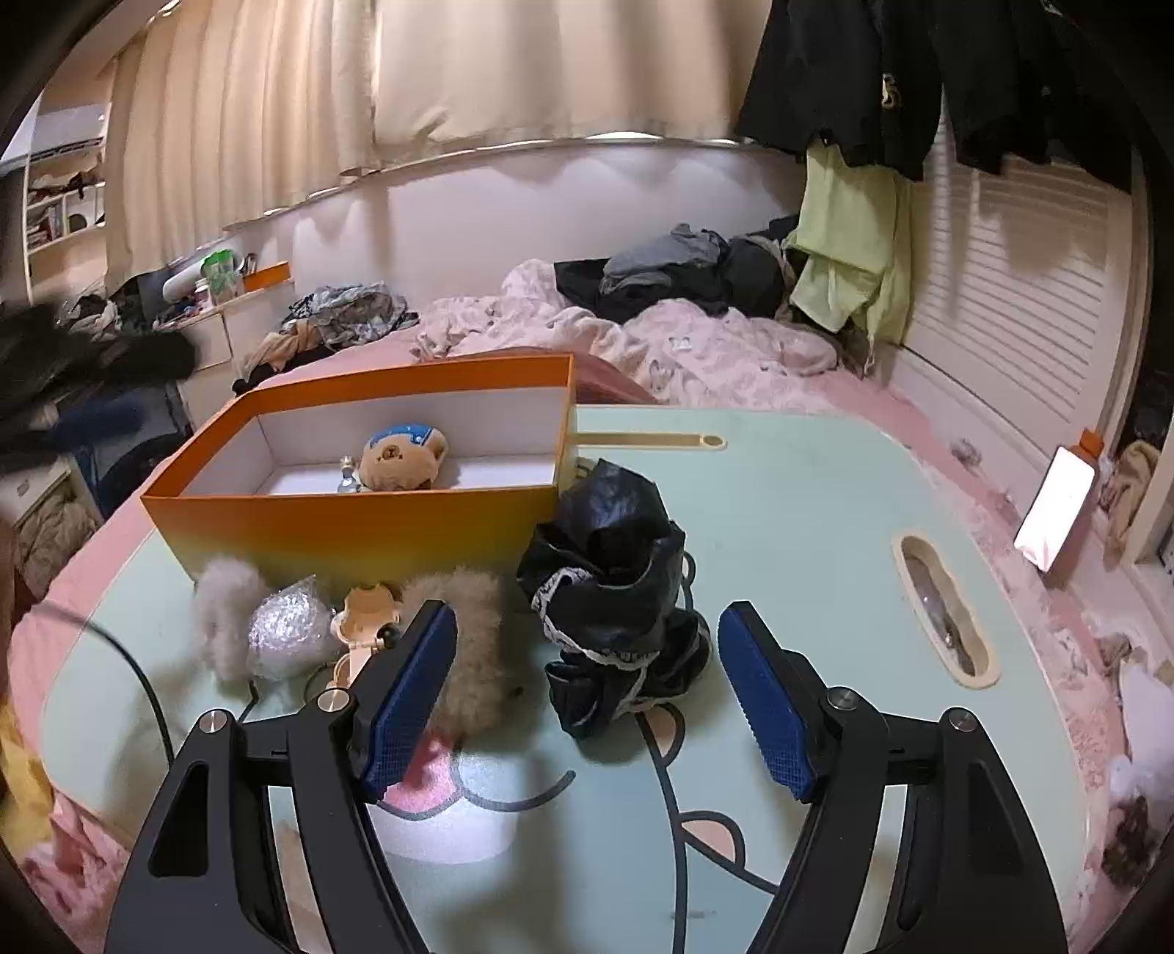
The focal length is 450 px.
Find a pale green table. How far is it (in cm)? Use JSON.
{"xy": [792, 499], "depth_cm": 23.9}
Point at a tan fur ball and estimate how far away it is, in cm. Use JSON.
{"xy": [469, 646], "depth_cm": 14.2}
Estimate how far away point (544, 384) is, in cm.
25.4
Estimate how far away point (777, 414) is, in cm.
32.1
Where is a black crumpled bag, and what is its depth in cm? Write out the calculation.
Pixel: (616, 587)
Opposite edges: (536, 614), (682, 574)
Apparent size = sqrt((682 - 536)^2 + (614 - 574)^2) = 151 px
True size ≈ 4.7 cm
Depth = focal length * true size / apparent size = 450 * 4.7 / 151 = 14.0 cm
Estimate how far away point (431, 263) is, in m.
1.282
